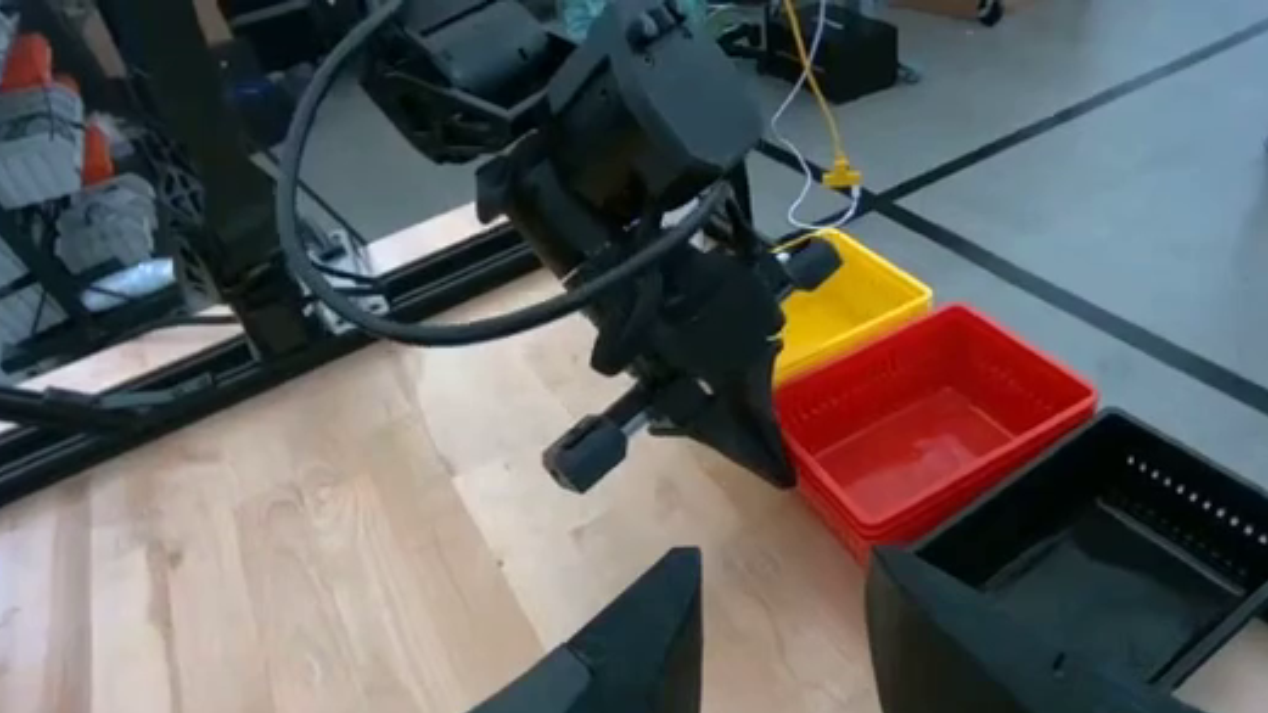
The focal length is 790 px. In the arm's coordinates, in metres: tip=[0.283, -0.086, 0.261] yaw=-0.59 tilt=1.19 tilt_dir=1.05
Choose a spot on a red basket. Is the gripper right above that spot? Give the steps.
Red basket: at (923, 414)
Going straight down, the gripper lands: below the picture
Gap right in the picture ≈ 0.083 m
Gap up in the picture ≈ 0.312 m
Picture right, in the arm's axes = (cos(yaw), sin(yaw)) = (cos(-0.59), sin(-0.59)) = (0.831, -0.556)
Picture up, in the arm's axes = (-sin(yaw), cos(yaw)) = (0.556, 0.831)
Move = gap right × picture right + gap up × picture up = 0.083 × (0.831, -0.556) + 0.312 × (0.556, 0.831) = (0.242, 0.213) m
Target = tip + move = (0.283, -0.086) + (0.242, 0.213) = (0.525, 0.127) m
Length of the move = √(0.242² + 0.213²) = 0.322 m
Lined up (within 0.02 m)? 0.322 ≥ 0.02, so no
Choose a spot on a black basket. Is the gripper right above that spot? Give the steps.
Black basket: at (1128, 546)
Going straight down, the gripper lands: below the picture
Gap right in the picture ≈ 0.165 m
Gap up in the picture ≈ 0.196 m
Picture right, in the arm's axes = (cos(yaw), sin(yaw)) = (cos(-0.59), sin(-0.59)) = (0.831, -0.556)
Picture up, in the arm's axes = (-sin(yaw), cos(yaw)) = (0.556, 0.831)
Move = gap right × picture right + gap up × picture up = 0.165 × (0.831, -0.556) + 0.196 × (0.556, 0.831) = (0.246, 0.071) m
Target = tip + move = (0.283, -0.086) + (0.246, 0.071) = (0.529, -0.015) m
Length of the move = √(0.246² + 0.071²) = 0.256 m
Lined up (within 0.02 m)? 0.256 ≥ 0.02, so no
